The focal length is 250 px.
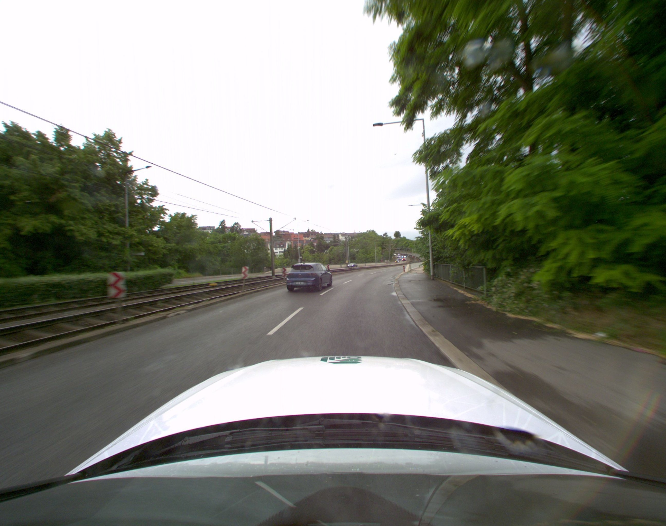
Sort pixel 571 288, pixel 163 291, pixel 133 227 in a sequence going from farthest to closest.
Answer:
1. pixel 133 227
2. pixel 163 291
3. pixel 571 288

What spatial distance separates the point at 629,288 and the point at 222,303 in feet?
34.7

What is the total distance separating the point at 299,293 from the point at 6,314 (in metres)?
10.5

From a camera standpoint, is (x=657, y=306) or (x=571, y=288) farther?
(x=571, y=288)

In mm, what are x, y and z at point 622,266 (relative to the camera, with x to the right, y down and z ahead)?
(4505, 76, 3939)

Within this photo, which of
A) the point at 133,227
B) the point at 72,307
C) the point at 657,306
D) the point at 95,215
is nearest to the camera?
the point at 657,306

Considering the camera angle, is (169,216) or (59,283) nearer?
(59,283)

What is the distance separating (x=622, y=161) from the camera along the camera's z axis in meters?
4.01

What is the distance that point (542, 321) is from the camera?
206 inches

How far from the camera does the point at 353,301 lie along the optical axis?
9.36 metres

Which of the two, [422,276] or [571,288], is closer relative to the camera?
[571,288]

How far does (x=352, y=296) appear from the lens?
10457mm

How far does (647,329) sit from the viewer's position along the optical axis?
3.69m

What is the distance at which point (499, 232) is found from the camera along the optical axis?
7018mm

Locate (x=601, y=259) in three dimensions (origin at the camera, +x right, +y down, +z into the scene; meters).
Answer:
(4.44, -0.04, 4.19)

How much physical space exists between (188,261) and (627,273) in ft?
133

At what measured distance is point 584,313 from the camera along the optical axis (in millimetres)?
4725

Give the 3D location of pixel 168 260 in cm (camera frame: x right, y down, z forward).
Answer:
(-2242, -18, 3298)

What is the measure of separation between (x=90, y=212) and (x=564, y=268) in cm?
3312

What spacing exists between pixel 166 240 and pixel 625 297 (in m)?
40.0

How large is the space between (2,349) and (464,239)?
11.0 meters

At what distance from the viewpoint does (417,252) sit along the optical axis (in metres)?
18.1

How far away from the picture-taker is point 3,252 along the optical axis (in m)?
18.4
